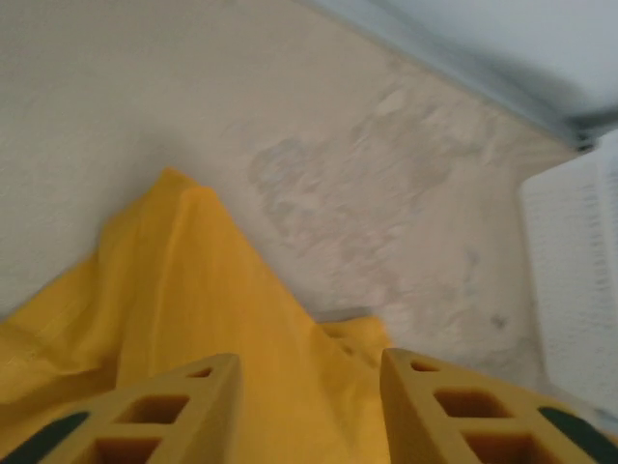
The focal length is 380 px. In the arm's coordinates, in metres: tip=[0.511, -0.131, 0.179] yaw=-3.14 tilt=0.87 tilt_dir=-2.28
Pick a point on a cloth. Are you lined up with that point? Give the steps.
Cloth: pixel (98, 333)
Spot straight below the gripper: (144, 322)
Error right in the picture ≈ -0.026 m
Error up in the picture ≈ -0.004 m
Picture right, in the arm's axes = (cos(yaw), sin(yaw)) = (cos(-3.14), sin(-3.14)) = (-1.000, -0.002)
Picture up, in the arm's axes = (-sin(yaw), cos(yaw)) = (0.002, -1.000)
Move = error right * picture right + error up * picture up = -0.026 * (-1.000, -0.002) + (-0.004) * (0.002, -1.000) = (0.026, 0.004) m
Goal = tip + move = (0.511, -0.131) + (0.026, 0.004) = (0.537, -0.127) m
Distance to move = sqrt(0.026^2 + 0.004^2) = 0.026 m
Lined up (within 0.02 m)? 0.026 >= 0.02, so no
